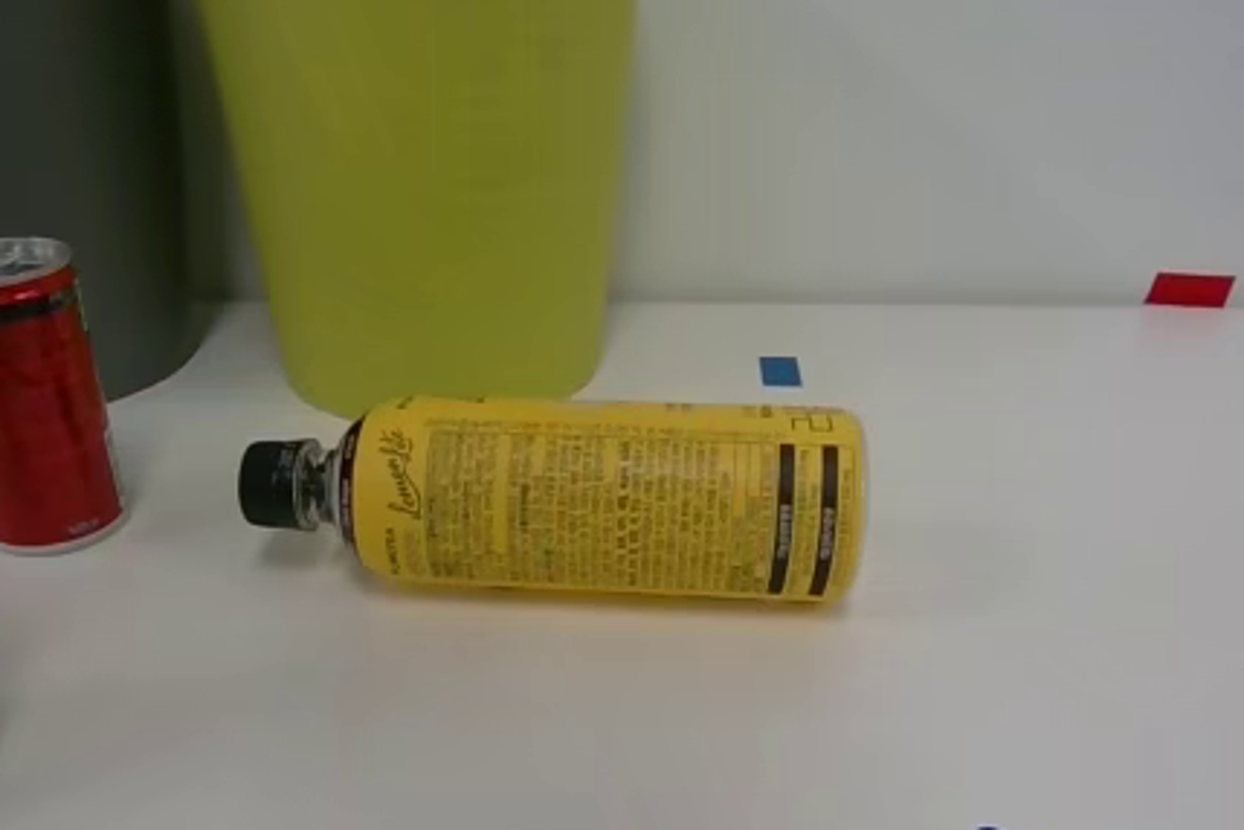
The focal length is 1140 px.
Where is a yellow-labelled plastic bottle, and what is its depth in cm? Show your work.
Position in the image: (679, 500)
Edge pixels: (238, 490), (862, 506)
Apparent size = √((862 − 238)² + (506 − 490)²) = 624 px
Actual size ≈ 20.5 cm
Distance from the camera = focal length × actual size / apparent size = 1140 × 20.5 / 624 = 37.5 cm
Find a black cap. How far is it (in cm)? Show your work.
Position in the image: (271, 474)
Edge pixels: (271, 442), (271, 526)
Apparent size = 526 − 442 = 84 px
Actual size ≈ 2.9 cm
Distance from the camera = focal length × actual size / apparent size = 1140 × 2.9 / 84 = 39.4 cm
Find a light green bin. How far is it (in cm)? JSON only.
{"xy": [424, 108], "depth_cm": 43.5}
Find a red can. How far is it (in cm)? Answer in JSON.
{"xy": [13, 352], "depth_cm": 38.3}
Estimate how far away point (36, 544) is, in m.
0.418
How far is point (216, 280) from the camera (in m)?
0.655
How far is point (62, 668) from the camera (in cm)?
36.1
